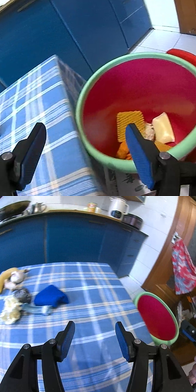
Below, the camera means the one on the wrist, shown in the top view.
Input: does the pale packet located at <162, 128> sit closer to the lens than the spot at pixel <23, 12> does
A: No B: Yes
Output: B
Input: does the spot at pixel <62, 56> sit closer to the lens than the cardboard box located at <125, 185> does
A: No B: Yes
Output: A
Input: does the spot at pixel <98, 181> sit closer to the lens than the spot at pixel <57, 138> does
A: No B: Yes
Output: B
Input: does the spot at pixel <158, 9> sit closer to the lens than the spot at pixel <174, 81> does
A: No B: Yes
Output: A
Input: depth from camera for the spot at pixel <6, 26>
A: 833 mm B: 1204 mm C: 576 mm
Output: C
